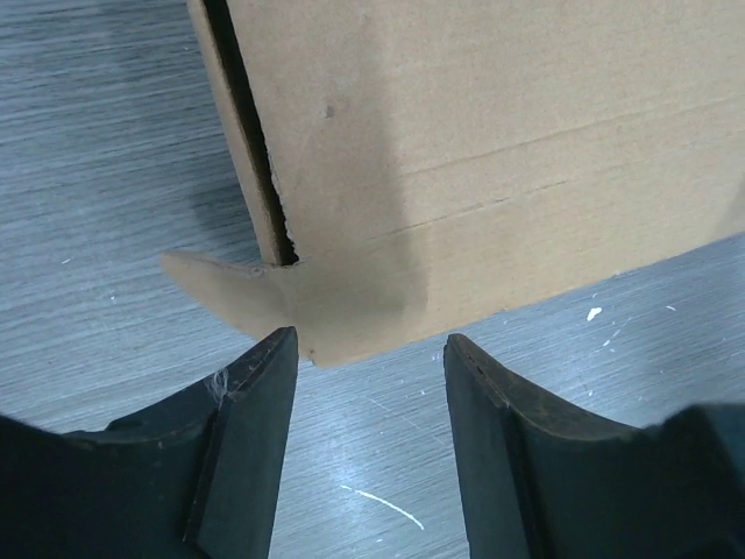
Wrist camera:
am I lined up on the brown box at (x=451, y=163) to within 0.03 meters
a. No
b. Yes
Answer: a
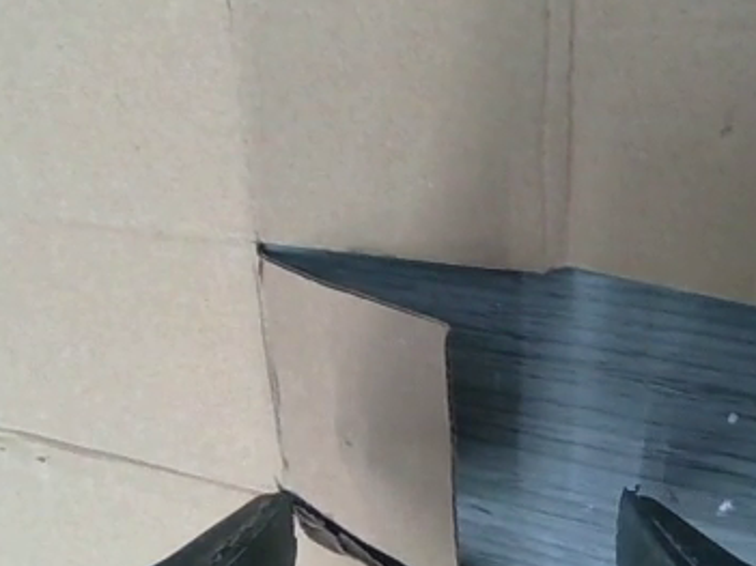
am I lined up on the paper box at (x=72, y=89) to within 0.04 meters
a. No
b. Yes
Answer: a
